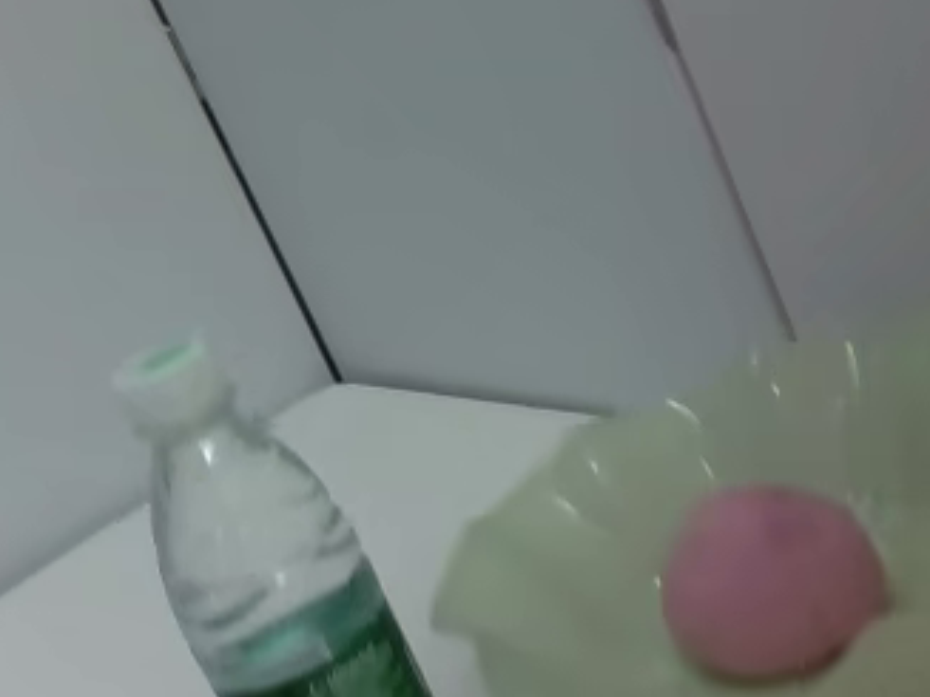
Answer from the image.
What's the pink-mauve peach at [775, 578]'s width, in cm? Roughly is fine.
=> 7 cm
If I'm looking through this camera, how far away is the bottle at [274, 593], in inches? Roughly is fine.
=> 19 in
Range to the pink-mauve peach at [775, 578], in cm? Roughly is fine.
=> 52 cm
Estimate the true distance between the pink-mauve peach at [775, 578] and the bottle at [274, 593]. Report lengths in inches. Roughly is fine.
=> 6 in
